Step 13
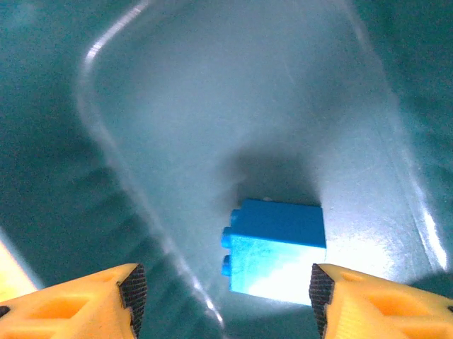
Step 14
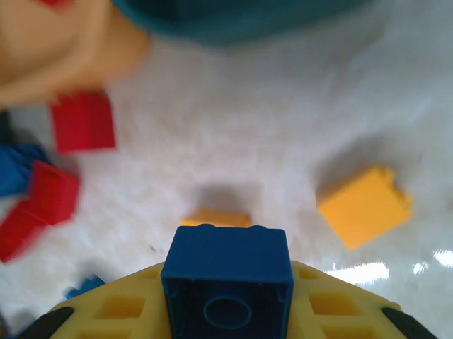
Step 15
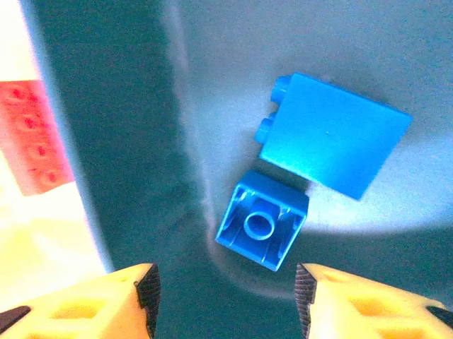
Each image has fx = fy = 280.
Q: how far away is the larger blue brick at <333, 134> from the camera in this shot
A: About 9.1 centimeters.
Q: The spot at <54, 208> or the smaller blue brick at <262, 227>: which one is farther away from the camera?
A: The spot at <54, 208>.
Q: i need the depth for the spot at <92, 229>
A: About 9.8 centimeters.
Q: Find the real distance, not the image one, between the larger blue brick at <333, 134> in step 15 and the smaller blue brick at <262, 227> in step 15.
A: About 5.5 centimeters.
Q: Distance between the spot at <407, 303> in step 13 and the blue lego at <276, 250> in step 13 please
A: About 5.0 centimeters.
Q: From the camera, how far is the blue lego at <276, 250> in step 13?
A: About 11.1 centimeters.
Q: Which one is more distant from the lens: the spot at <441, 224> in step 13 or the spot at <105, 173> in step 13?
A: The spot at <105, 173> in step 13.
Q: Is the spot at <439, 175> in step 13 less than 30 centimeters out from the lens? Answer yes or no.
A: Yes.
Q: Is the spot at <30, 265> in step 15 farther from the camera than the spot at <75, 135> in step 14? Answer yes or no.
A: Yes.
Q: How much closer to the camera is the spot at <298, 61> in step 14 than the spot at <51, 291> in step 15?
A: 6.7 centimeters.
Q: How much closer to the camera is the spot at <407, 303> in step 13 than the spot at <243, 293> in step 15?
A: 8.5 centimeters.
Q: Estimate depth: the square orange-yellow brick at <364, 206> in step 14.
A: About 15.0 centimeters.
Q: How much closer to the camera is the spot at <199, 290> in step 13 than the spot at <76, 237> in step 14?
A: 8.5 centimeters.
